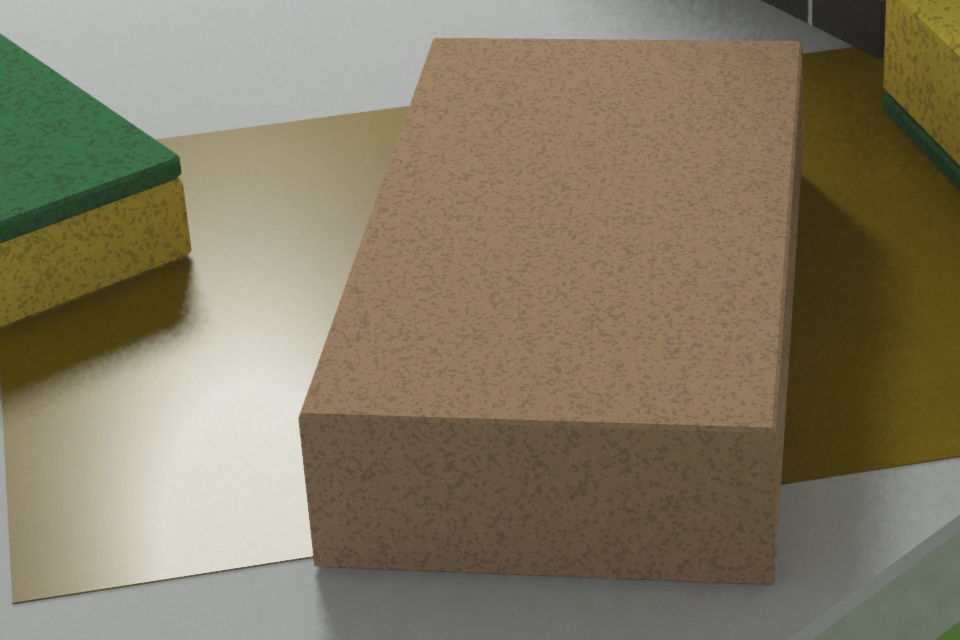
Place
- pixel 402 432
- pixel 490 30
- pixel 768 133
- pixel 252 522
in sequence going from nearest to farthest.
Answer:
pixel 402 432, pixel 252 522, pixel 768 133, pixel 490 30

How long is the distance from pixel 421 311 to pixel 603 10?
0.251 meters

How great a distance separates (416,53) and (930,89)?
16.6 centimetres

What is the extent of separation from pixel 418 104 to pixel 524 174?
48 mm

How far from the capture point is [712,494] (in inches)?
20.64

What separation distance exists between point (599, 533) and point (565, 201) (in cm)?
9.9

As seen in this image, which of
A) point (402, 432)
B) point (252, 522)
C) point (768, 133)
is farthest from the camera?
point (768, 133)

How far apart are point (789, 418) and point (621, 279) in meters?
0.055

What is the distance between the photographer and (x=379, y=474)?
0.533 m

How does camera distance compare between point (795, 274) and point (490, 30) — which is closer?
point (795, 274)

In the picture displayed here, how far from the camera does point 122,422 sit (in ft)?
1.975

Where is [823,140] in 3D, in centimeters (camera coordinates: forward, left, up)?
(70.5, -9.5, 5.0)

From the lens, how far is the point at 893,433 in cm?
58.1

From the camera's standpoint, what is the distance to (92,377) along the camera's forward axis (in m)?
0.620

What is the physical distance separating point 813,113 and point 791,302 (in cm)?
11.7

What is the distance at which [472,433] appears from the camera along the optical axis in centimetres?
52.4

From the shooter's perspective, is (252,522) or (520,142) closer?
(252,522)

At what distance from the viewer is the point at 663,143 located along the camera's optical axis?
2.044ft

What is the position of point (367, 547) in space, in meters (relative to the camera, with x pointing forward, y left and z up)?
(0.544, 0.024, -0.048)

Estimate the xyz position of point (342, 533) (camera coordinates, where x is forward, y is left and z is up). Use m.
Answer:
(0.543, 0.029, -0.045)

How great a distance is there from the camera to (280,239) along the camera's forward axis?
0.674m

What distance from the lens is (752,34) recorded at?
0.767 meters

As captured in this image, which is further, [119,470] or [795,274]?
[795,274]
